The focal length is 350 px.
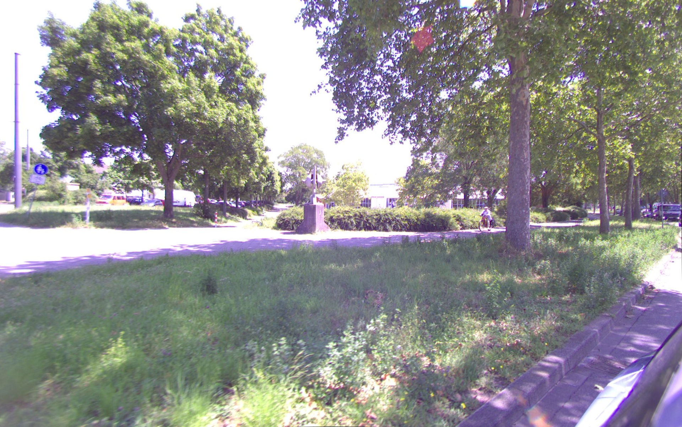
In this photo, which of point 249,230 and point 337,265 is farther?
point 249,230

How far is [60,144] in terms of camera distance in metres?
17.8

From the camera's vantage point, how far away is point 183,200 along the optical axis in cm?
4775

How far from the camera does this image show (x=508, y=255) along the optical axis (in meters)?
8.69

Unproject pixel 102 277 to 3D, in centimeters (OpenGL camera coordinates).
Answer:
(-473, -133, -713)

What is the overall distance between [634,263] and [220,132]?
22509 millimetres

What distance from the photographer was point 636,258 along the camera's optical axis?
25.5ft

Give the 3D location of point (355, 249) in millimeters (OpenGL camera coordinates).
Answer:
(583, -1200, -10973)

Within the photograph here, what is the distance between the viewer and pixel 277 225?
1945 cm

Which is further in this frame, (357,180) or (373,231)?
(357,180)

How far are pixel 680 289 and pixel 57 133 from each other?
23123 mm

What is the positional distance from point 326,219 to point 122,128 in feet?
35.9

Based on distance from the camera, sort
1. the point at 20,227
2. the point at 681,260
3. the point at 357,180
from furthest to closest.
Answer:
the point at 357,180 → the point at 20,227 → the point at 681,260

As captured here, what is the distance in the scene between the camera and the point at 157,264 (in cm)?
866

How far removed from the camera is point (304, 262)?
28.4 ft

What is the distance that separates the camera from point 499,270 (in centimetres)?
716

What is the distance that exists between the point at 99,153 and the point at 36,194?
30323 mm

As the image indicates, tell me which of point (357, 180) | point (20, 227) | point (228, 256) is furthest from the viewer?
point (357, 180)

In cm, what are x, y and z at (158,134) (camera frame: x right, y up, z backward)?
(-873, 353, -1736)

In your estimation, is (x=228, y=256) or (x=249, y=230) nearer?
(x=228, y=256)

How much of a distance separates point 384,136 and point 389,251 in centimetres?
523

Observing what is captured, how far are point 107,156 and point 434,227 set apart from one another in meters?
21.8

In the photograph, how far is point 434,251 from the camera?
10680 millimetres
